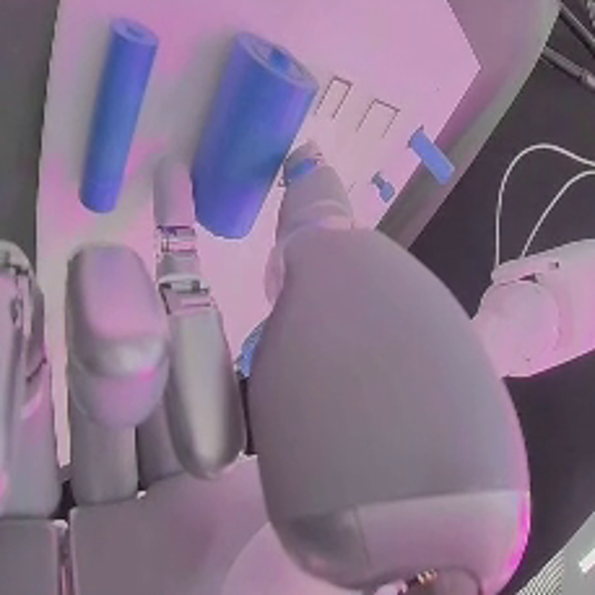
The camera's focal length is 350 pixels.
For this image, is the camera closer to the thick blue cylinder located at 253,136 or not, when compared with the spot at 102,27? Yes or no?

No.

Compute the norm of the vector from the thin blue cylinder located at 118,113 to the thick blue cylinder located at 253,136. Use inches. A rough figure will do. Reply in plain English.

As the crow flies, the thin blue cylinder located at 118,113 to the thick blue cylinder located at 253,136 is 2 inches.

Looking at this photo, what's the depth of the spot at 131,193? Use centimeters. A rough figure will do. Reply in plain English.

Looking through the camera, the spot at 131,193 is about 13 centimeters away.

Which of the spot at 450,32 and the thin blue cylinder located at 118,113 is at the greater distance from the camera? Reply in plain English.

Of the spot at 450,32 and the thin blue cylinder located at 118,113, the one with the larger depth is the spot at 450,32.

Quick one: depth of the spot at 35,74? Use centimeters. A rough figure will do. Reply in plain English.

Relative to the camera, the spot at 35,74 sits at a depth of 7 centimeters.

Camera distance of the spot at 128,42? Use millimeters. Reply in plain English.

From the viewpoint of this photo, the spot at 128,42 is 71 millimeters away.

